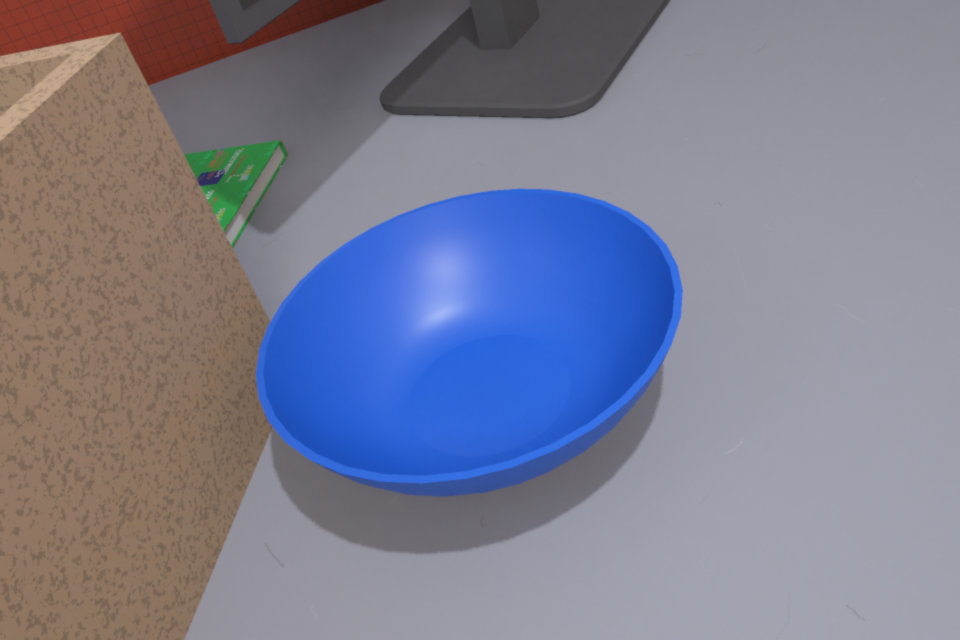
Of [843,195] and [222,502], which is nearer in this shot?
[222,502]

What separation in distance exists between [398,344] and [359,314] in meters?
0.022

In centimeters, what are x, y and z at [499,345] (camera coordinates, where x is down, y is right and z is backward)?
(1.2, 0.9, -37.3)

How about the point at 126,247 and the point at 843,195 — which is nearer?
the point at 126,247

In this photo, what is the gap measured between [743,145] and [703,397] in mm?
191

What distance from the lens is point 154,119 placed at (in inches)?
12.07

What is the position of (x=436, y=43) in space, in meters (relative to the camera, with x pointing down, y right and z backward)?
(-0.218, -0.034, -0.649)

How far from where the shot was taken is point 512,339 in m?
0.374

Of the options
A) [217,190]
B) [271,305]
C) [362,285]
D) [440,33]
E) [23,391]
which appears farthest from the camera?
[440,33]

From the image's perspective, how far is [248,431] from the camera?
352mm

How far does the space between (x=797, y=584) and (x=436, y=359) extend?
179 millimetres

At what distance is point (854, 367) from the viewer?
322 mm

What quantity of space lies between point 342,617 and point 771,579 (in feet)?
0.478

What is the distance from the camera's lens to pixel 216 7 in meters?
0.361

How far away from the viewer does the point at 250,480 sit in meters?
0.350

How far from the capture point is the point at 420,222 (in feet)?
1.270

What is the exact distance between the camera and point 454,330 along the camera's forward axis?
1.266 feet
